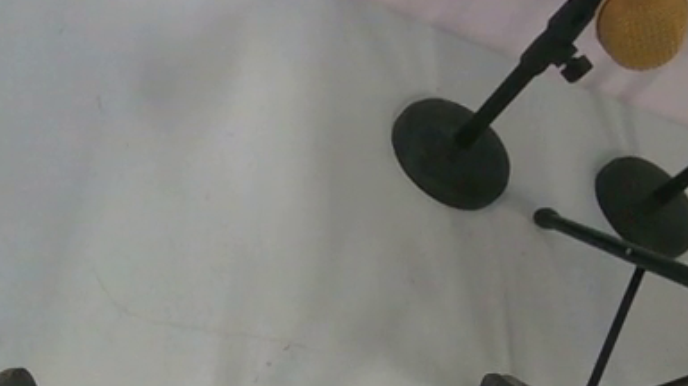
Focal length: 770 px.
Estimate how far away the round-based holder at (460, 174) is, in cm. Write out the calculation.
Real span ≈ 11.0 cm
Opposite edges: (406, 108), (495, 198)
Span in pixels = √((495 - 406)² + (198 - 108)²) = 127 px
Distance = focal length · real span / span in pixels = 770 · 11.0 / 127 = 66.7 cm
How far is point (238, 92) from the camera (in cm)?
62.7
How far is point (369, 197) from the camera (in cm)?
62.5
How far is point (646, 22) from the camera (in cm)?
41.2
